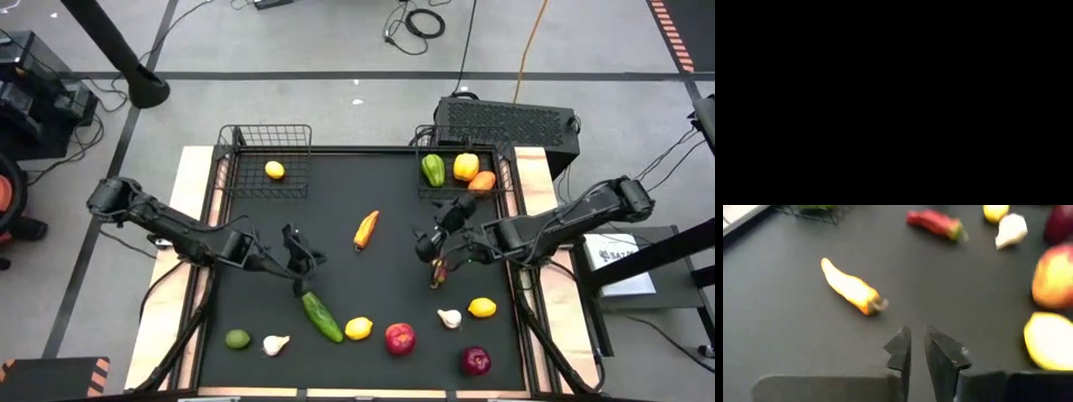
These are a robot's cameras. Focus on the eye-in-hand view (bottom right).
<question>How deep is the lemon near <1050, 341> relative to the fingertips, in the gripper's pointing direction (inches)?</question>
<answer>Approx. 3.1 inches.</answer>
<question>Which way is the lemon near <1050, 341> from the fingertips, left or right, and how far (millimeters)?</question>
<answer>Right 161 millimeters.</answer>
